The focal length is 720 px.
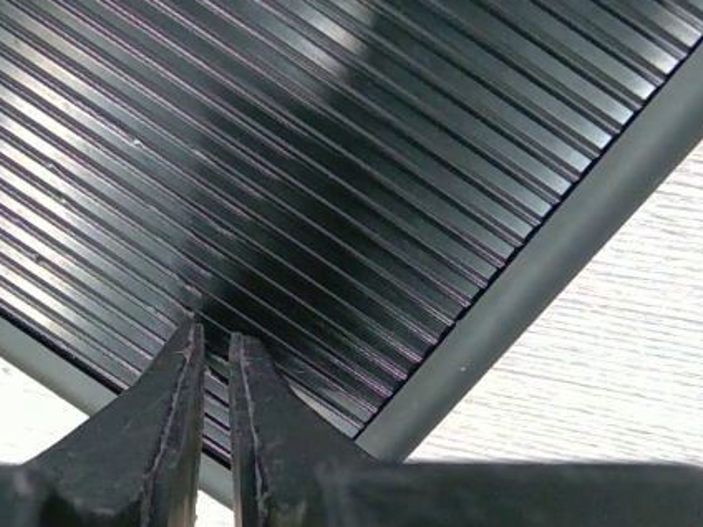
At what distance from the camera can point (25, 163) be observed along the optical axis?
5.63 inches

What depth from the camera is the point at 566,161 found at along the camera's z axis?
0.140m

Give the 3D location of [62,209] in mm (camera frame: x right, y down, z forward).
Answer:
(-62, -12, 146)

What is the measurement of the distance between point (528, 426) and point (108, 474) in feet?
0.564

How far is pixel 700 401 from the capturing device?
0.716 feet

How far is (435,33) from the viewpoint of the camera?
135 millimetres

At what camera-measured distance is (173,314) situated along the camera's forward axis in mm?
152

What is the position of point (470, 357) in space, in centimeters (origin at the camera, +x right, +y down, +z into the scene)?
(2.3, 1.9, 15.0)

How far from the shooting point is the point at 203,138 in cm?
14.1

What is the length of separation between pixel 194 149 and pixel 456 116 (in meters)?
0.051

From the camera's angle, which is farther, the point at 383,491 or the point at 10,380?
the point at 10,380

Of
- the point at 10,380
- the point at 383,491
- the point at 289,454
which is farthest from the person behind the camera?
the point at 10,380

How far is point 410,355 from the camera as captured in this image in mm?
151

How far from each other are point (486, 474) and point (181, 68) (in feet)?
0.391

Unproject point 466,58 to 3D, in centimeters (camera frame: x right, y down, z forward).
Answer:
(2.0, -3.7, 13.6)

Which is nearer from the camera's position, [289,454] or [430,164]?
[289,454]

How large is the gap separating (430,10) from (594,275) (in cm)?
10.2

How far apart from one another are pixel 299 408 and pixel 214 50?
0.241 feet

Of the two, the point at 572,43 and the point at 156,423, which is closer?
the point at 156,423

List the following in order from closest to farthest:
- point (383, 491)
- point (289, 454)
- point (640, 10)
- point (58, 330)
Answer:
point (383, 491)
point (289, 454)
point (640, 10)
point (58, 330)

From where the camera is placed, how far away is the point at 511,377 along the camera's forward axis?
0.219m

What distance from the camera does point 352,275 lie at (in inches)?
5.82

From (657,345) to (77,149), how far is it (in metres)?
0.163
